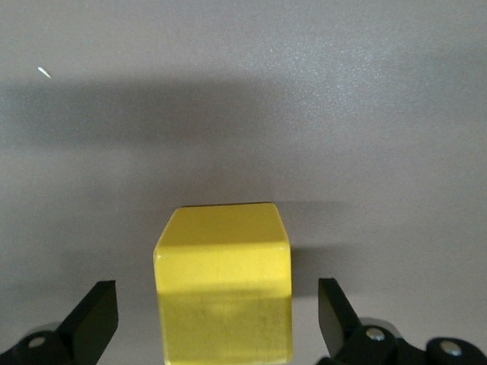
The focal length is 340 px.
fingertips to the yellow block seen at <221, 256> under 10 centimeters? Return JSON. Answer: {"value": true}
